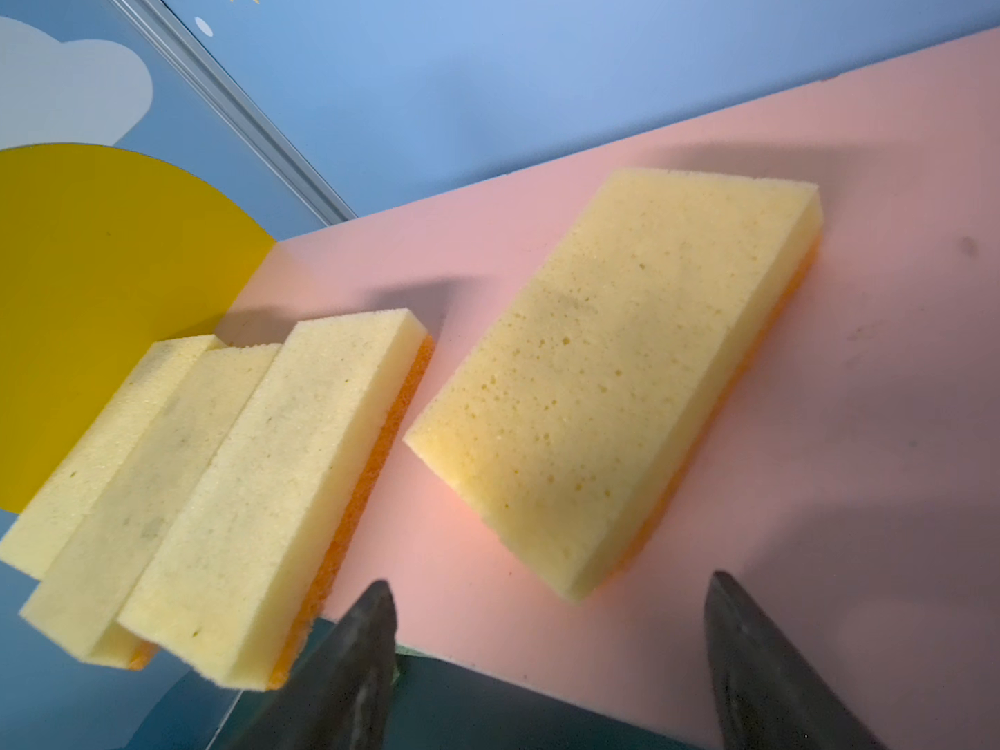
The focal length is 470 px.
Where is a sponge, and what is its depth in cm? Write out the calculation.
Location: (614, 378)
Endpoints: (491, 530), (772, 179)
Apparent size = √((772 - 491)² + (530 - 179)²) = 450 px
Actual size ≈ 11.6 cm
Distance = focal length × actual size / apparent size = 470 × 11.6 / 450 = 12.1 cm
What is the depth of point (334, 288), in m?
0.268
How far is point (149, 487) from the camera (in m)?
0.191
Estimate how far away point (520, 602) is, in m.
0.119
